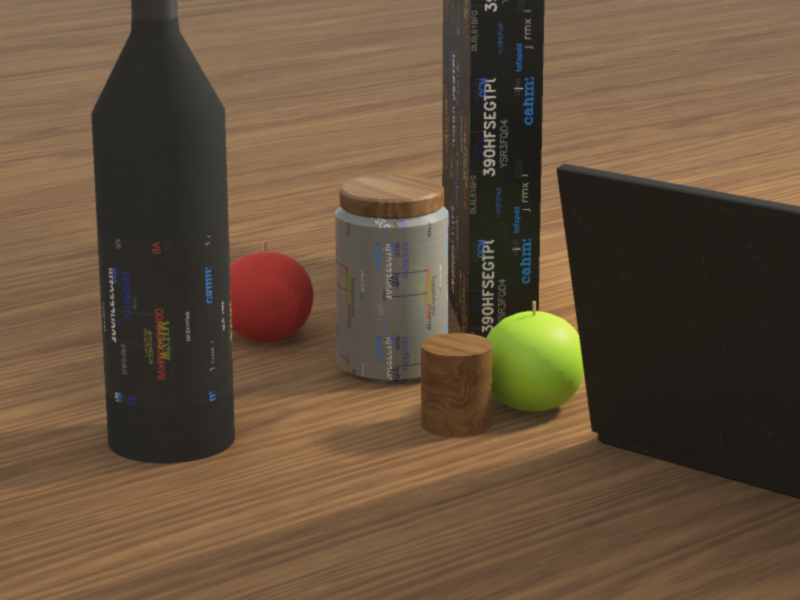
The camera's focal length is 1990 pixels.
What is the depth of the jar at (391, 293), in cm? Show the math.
Real size ≈ 15.7 cm
Edge pixels: (391, 175), (391, 383)
Size in the image = 383 - 175 = 208 px
Distance = focal length * real size / size in the image = 1990 * 15.7 / 208 = 150.2 cm
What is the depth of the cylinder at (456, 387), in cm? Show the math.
Real size ≈ 7.4 cm
Edge pixels: (456, 333), (456, 436)
Size in the image = 436 - 333 = 103 px
Distance = focal length * real size / size in the image = 1990 * 7.4 / 103 = 143.0 cm
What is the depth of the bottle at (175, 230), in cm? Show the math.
Real size ≈ 8.6 cm
Edge pixels: (97, 234), (228, 228)
Size in the image = sqrt((228 - 97)^2 + (234 - 228)^2) = 131 px
Distance = focal length * real size / size in the image = 1990 * 8.6 / 131 = 130.6 cm
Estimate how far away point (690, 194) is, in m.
1.22
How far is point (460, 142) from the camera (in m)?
1.58
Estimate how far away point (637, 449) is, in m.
1.35
